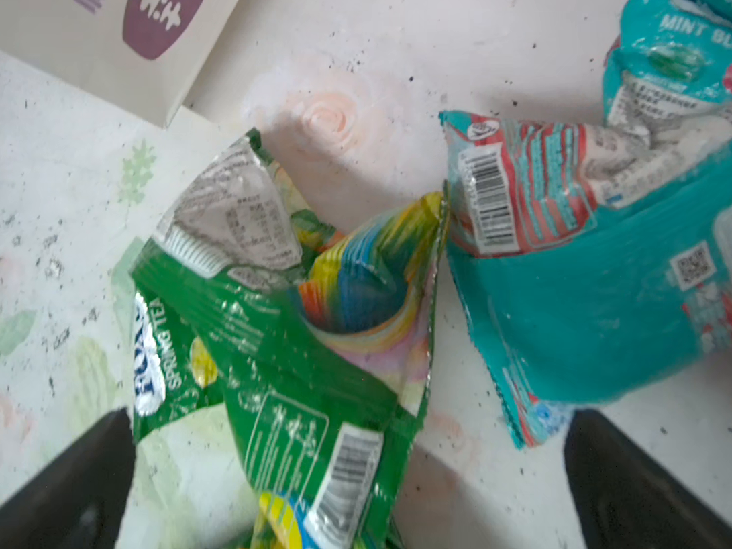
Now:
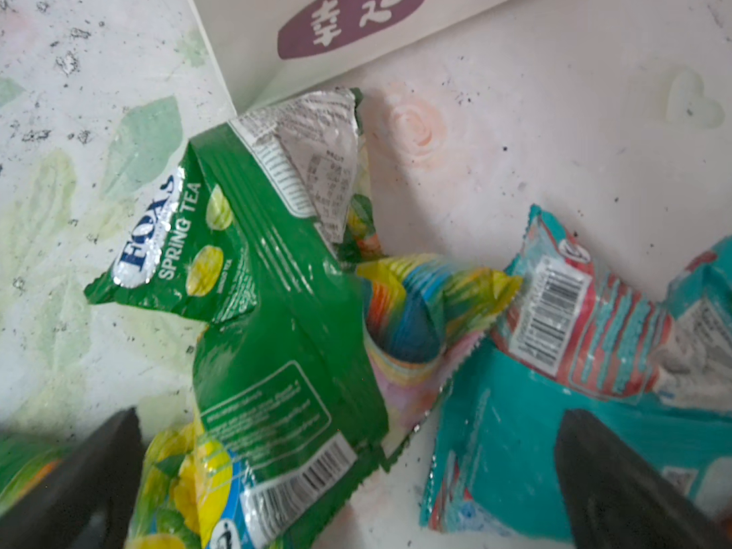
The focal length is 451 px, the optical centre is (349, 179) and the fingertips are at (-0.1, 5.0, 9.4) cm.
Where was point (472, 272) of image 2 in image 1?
[402, 212]
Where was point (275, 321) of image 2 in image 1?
[241, 369]
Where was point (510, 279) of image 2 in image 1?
[442, 193]
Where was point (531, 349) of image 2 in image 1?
[492, 239]
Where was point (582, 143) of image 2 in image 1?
[474, 22]
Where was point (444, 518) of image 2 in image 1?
[532, 430]
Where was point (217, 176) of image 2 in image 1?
[150, 286]
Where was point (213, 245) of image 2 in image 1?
[199, 336]
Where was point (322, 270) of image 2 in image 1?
[249, 306]
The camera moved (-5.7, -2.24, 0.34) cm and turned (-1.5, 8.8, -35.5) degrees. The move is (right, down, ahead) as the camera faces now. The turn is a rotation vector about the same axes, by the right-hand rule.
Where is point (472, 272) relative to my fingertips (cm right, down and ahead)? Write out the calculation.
Match in image 1: (402, 212)
Lens distortion: small
Without the rotation = (402, 212) rotated by (1.5, -8.8, 35.5) degrees = (311, 205)
Shift in x = 311 - 472 = -161 px
Pixels from centre = 311 - 349 = -38 px
Depth = (focal length * move right - pixels from centre * move ahead) / shift = (451 * (-5.7) - (-38) * 0.34) / (-161) = (-2570.7 - (-12.92)) / (-161) = -2557.78 / (-161) = 15.9 cm
Right of the camera ≈ 4.3 cm
Down from the camera ≈ 3.0 cm
From the fingertips = (right, down, depth) - fingertips = (4.3, 3.0, 15.9) - (-0.1, 5.0, 9.4) = (4.4, -2.0, 6.5) cm
Between the fingers? no
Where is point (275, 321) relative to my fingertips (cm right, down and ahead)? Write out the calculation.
Match in image 1: (241, 369)
Lens distortion: small
Without the rotation = (241, 369) rotated by (1.5, -8.8, 35.5) degrees = (75, 243)
Shift in x = 75 - 275 = -200 px
Pixels from centre = 75 - 349 = -274 px
Depth = (focal length * move right - pixels from centre * move ahead) / shift = (451 * (-5.7) - (-274) * 0.34) / (-200) = (-2570.7 - (-93.16)) / (-200) = -2477.54 / (-200) = 12.4 cm
Right of the camera ≈ -2.0 cm
Down from the camera ≈ 3.6 cm
From the fingertips = (right, down, depth) - fingertips = (-2.0, 3.6, 12.4) - (-0.1, 5.0, 9.4) = (-1.9, -1.4, 3.0) cm
Between the fingers? no
